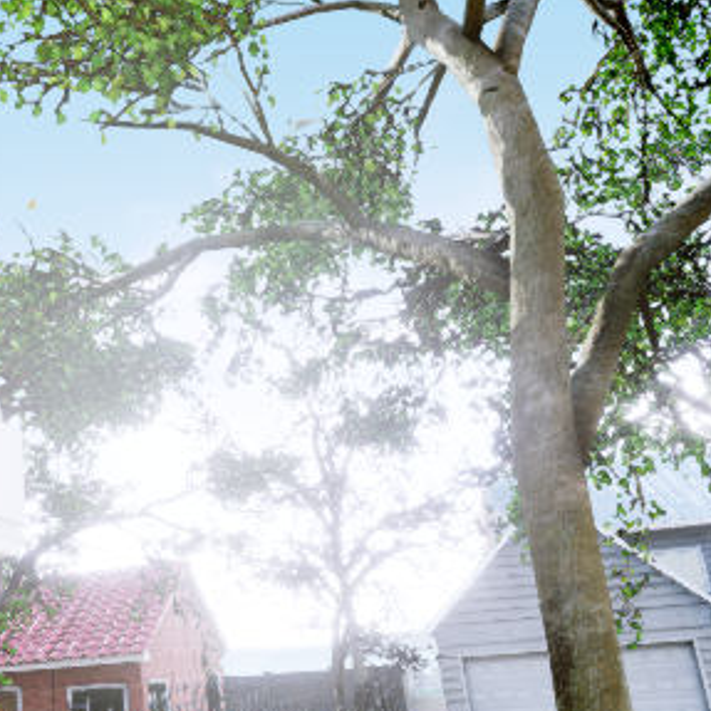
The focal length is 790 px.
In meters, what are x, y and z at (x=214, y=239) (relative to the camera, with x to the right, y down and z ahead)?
(-1.76, -1.37, 9.43)

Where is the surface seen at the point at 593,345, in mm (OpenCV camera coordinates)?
(1684, -40, 6418)

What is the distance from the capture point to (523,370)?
6076 mm

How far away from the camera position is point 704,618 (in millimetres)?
19357

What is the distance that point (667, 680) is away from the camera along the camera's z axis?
19.1m

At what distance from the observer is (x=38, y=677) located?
23.3 meters

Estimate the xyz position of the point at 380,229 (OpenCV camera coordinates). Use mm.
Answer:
(148, -1170, 7829)

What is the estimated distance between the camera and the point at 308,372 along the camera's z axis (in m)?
28.4

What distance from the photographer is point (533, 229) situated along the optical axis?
21.2 feet

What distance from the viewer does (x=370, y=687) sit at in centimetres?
2022

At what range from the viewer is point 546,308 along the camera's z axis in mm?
6208

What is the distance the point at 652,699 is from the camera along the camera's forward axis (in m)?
18.9
